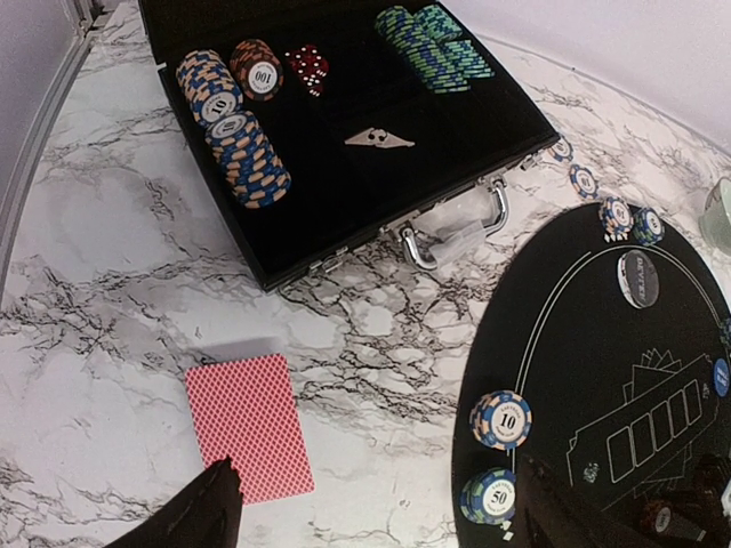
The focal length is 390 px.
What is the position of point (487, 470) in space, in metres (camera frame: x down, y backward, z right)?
(0.132, -0.239, 0.080)

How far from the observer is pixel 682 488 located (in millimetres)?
288

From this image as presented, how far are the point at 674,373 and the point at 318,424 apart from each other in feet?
1.215

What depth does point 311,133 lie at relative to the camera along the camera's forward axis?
27.5cm

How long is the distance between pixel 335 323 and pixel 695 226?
0.506 m

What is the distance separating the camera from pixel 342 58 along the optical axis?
1.004ft

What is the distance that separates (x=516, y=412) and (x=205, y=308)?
0.224 metres

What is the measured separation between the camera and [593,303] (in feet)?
1.027

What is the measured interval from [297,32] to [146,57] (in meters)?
0.149

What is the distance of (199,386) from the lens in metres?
0.210

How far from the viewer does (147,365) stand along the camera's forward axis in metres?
0.221

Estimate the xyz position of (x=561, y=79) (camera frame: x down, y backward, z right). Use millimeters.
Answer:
(-257, -404, 240)

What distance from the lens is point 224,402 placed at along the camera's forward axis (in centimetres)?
21.1

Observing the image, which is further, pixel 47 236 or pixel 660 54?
pixel 660 54

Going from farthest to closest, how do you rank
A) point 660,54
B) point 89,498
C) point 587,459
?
point 660,54
point 587,459
point 89,498

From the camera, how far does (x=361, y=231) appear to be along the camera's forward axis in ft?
0.800

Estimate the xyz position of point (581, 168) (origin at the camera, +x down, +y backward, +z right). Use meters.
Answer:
(-0.121, -0.359, 0.223)

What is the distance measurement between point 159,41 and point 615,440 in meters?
0.505

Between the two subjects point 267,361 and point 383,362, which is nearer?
point 267,361

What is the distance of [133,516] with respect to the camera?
0.189 meters

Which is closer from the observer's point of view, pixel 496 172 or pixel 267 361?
pixel 267 361

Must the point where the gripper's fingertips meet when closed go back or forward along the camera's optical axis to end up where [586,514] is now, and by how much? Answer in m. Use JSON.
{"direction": "back", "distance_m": 0.033}

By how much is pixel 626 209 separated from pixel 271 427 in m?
0.388

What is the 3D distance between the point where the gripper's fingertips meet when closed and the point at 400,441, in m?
0.163

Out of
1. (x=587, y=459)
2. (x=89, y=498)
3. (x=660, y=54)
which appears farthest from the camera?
(x=660, y=54)

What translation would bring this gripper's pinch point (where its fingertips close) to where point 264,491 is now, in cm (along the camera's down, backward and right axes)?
(7.3, -11.0, -6.6)

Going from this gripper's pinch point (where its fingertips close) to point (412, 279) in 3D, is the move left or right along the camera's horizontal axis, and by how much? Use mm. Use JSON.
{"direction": "right", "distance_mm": 28}
